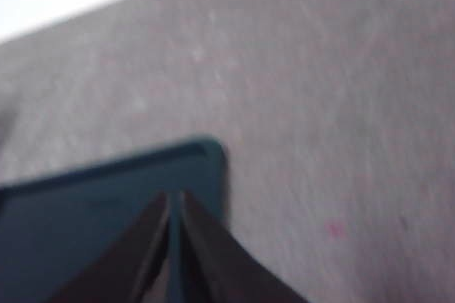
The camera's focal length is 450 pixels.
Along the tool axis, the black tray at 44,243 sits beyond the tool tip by 17.2 cm.
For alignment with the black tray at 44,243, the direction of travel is left.
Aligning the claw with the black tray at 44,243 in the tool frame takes 9.6 cm left and 15.4 cm down.
